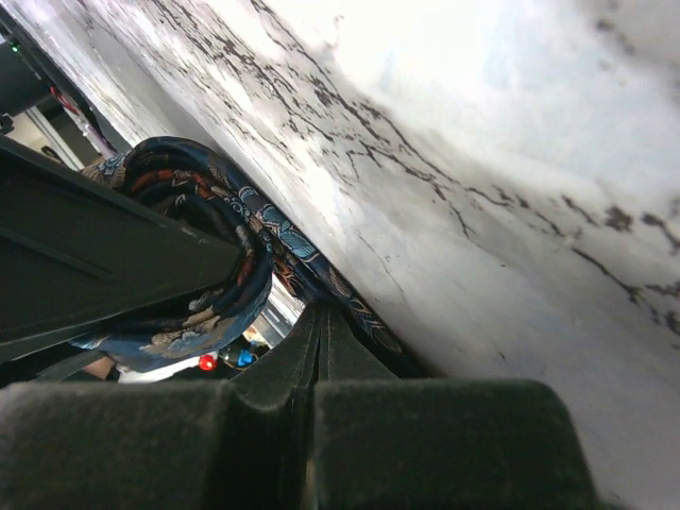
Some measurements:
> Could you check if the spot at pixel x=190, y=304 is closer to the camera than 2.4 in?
nope
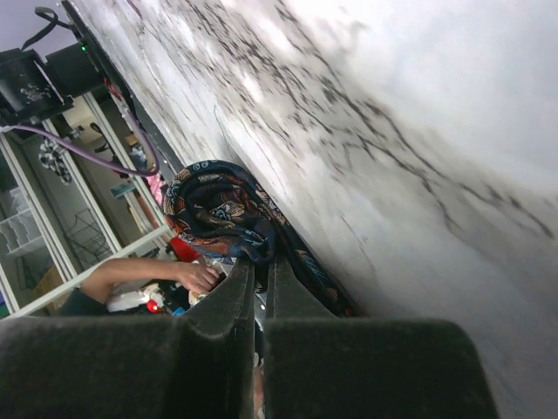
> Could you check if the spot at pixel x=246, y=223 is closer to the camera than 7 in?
yep
